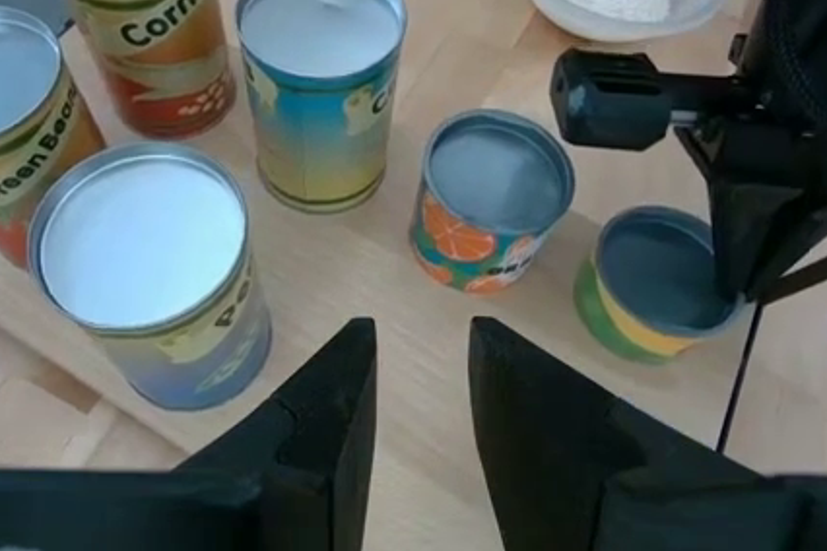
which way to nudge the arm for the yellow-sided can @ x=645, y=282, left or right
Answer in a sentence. To bring the tool in line with the yellow-sided can @ x=645, y=282, nudge it right.
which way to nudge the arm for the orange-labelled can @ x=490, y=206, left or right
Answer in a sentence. To bring the tool in line with the orange-labelled can @ x=490, y=206, nudge it right.
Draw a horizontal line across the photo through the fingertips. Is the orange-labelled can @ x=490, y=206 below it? No.
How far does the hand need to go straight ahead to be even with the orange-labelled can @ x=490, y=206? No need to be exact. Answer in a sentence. The remaining forward travel before the fingers are even with the orange-labelled can @ x=490, y=206 is 16 centimeters.
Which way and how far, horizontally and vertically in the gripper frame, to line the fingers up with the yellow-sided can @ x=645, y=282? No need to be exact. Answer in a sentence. The alignment correction needed for the yellow-sided can @ x=645, y=282 in the gripper frame is 12 centimeters right and 6 centimeters down.
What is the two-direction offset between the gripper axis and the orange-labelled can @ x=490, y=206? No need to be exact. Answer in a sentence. The sideways and vertical offset from the gripper's axis to the orange-labelled can @ x=490, y=206 is 4 centimeters right and 3 centimeters down.
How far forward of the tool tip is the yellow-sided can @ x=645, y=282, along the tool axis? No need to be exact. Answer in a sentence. Along where the gripper points, the separation between its tips and the yellow-sided can @ x=645, y=282 is 16 centimeters.
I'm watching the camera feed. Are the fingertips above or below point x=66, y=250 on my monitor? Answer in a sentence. The fingertips appear below point x=66, y=250 in the photo.
